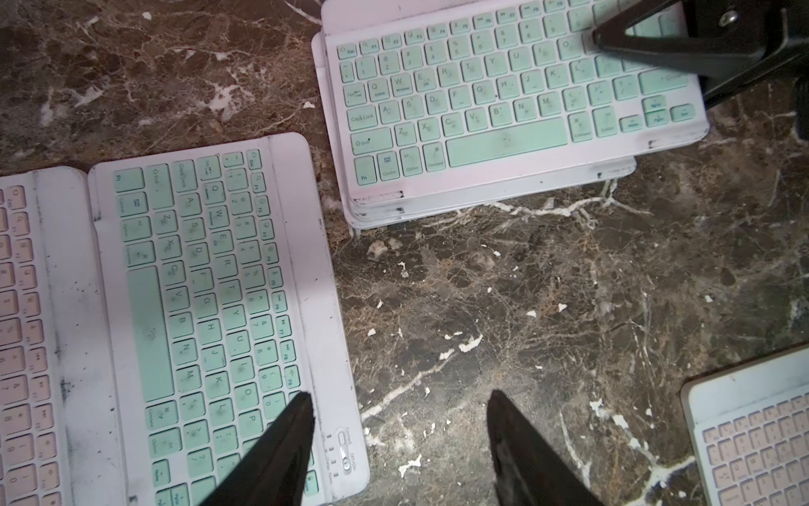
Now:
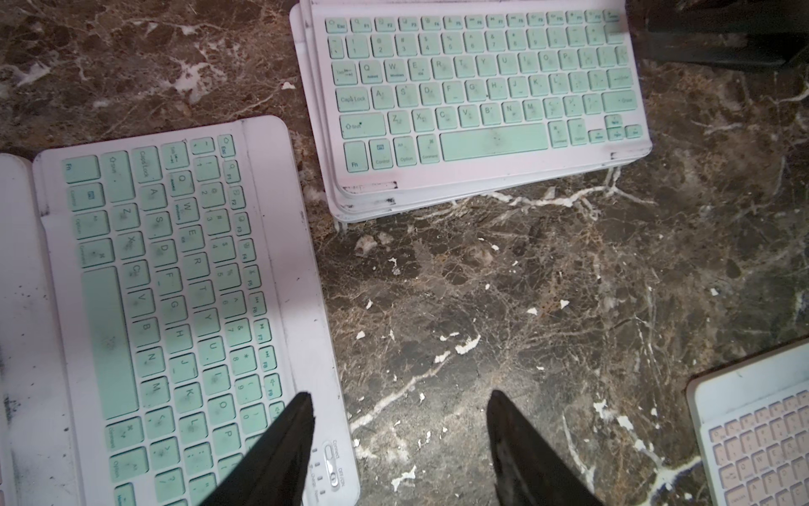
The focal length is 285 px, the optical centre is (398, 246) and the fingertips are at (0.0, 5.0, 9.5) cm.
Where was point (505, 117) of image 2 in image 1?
[516, 115]
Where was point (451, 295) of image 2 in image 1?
[456, 297]
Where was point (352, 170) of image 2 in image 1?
[362, 183]
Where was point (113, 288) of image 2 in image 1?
[153, 285]
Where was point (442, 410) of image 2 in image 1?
[446, 404]
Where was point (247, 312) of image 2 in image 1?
[270, 309]
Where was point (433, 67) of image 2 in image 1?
[439, 75]
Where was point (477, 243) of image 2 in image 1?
[480, 249]
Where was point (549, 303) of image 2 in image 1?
[547, 307]
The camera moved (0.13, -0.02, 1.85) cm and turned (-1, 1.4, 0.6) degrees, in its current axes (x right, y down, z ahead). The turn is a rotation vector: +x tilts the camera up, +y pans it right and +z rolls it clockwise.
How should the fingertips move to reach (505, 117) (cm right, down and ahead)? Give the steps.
Match in image 1: (516, 115)
Lens distortion: small
With the camera's turn undone = (516, 115) rotated by (1, -1.4, -0.6) degrees = (507, 109)
Shift in y = 109 − 117 = -8 px, too small to triangulate
Depth by eye ≈ 19.9 cm
Right of the camera ≈ 7.5 cm
Down from the camera ≈ -8.5 cm
Offset = (right, down, depth) − fingertips = (7.5, -8.5, 19.9) − (0.0, 5.0, 9.5) = (7.5, -13.5, 10.4) cm
Between the fingers? no
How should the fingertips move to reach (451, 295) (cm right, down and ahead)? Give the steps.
Match in image 1: (456, 297)
Lens distortion: small
With the camera's turn undone = (456, 297) rotated by (1, -1.4, -0.6) degrees = (449, 291)
Shift in y = 291 − 295 = -4 px, too small to triangulate
Depth by eye ≈ 21.1 cm
Right of the camera ≈ 4.0 cm
Down from the camera ≈ 3.4 cm
Offset = (right, down, depth) − fingertips = (4.0, 3.4, 21.1) − (0.0, 5.0, 9.5) = (4.0, -1.6, 11.6) cm
Between the fingers? no
